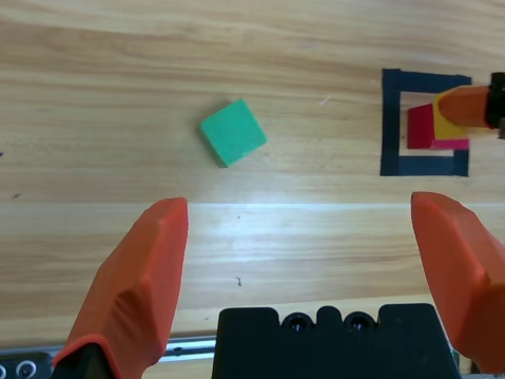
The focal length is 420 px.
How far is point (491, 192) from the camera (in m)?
0.43
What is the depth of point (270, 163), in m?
0.37
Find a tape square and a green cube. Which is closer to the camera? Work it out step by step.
Tape square: at (392, 132), depth ≈ 40.3 cm
Green cube: at (232, 132), depth ≈ 32.2 cm
Depths: 32.2 < 40.3
Answer: green cube
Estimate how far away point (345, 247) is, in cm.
39.4
